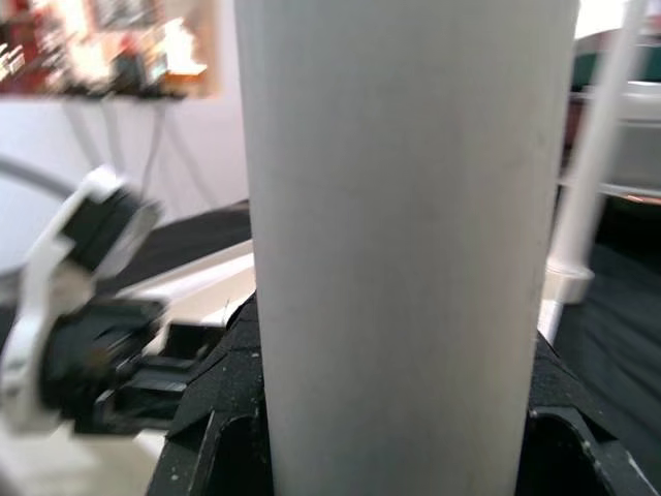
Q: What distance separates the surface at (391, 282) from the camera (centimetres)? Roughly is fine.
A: 5 centimetres
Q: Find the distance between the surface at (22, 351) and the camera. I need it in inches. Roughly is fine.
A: 6 inches
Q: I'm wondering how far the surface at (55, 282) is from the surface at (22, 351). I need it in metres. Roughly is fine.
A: 0.03 metres
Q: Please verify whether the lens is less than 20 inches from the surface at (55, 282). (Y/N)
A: Y
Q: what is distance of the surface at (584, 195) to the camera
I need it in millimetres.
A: 432 millimetres
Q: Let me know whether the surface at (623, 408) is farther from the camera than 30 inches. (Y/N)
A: N
